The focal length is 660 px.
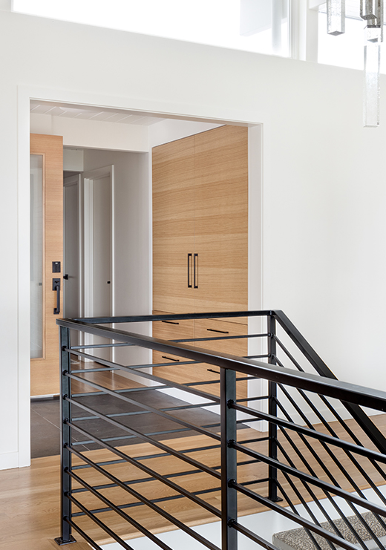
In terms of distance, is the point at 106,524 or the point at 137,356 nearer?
the point at 106,524

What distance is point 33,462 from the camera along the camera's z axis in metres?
3.78

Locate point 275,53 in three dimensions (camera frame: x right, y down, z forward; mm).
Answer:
(564, -1526, 4526)

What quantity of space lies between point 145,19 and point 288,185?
1.40 metres

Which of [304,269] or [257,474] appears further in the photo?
[304,269]

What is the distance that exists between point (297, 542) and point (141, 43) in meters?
2.87

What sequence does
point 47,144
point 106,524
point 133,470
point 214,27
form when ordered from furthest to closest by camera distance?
point 47,144 > point 214,27 > point 133,470 > point 106,524

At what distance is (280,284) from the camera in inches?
176

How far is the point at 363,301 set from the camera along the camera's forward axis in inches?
189

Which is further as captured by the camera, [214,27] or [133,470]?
[214,27]

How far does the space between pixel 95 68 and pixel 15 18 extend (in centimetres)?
50

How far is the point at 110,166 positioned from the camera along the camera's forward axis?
690 centimetres

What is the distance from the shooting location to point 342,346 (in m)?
4.73

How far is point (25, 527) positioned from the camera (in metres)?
2.84

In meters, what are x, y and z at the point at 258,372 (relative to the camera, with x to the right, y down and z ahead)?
(0.14, 0.21, 1.43)

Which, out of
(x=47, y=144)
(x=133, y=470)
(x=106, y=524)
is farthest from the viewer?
(x=47, y=144)

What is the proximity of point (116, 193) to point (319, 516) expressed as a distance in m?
4.36

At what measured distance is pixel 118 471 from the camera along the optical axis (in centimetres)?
345

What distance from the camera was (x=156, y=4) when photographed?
13.7 ft

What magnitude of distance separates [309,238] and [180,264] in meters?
1.32

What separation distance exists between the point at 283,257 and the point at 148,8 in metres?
1.81

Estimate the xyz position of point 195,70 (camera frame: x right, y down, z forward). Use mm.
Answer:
(17, -1282, 4141)

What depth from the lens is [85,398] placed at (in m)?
5.57
